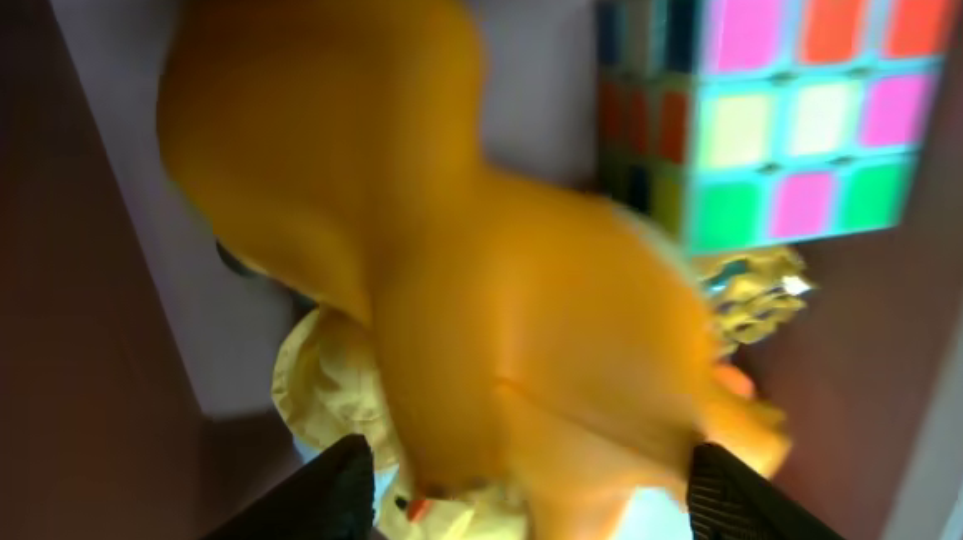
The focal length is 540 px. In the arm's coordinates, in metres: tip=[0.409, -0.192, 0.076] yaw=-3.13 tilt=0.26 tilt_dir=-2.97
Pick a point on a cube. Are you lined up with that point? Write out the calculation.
Cube: at (799, 102)
Spot straight below the gripper: (528, 460)
Error right in the picture ≈ 0.062 m
Error up in the picture ≈ 0.057 m
Picture right, in the arm's axes = (cos(yaw), sin(yaw)) = (cos(-3.13), sin(-3.13)) = (-1.000, -0.012)
Picture up, in the arm's axes = (-sin(yaw), cos(yaw)) = (0.012, -1.000)
Move = error right × picture right + error up × picture up = 0.062 × (-1.000, -0.012) + 0.057 × (0.012, -1.000) = (-0.061, -0.058) m
Goal = tip + move = (0.409, -0.192) + (-0.061, -0.058) = (0.348, -0.250) m
Distance to move = √((-0.061)² + (-0.058)²) = 0.084 m
Lined up (within 0.02 m)? 0.084 ≥ 0.02, so no
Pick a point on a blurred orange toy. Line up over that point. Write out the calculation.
Blurred orange toy: at (499, 301)
Spot straight below the gripper: (528, 460)
Error right in the picture ≈ -0.004 m
Error up in the picture ≈ 0.029 m
Picture right, in the arm's axes = (cos(yaw), sin(yaw)) = (cos(-3.13), sin(-3.13)) = (-1.000, -0.012)
Picture up, in the arm's axes = (-sin(yaw), cos(yaw)) = (0.012, -1.000)
Move = error right × picture right + error up × picture up = -0.004 × (-1.000, -0.012) + 0.029 × (0.012, -1.000) = (0.004, -0.029) m
Goal = tip + move = (0.409, -0.192) + (0.004, -0.029) = (0.413, -0.221) m
Distance to move = √(0.004² + (-0.029)²) = 0.029 m
Lined up before moving (within 0.02 m)? 0.029 ≥ 0.02, so no
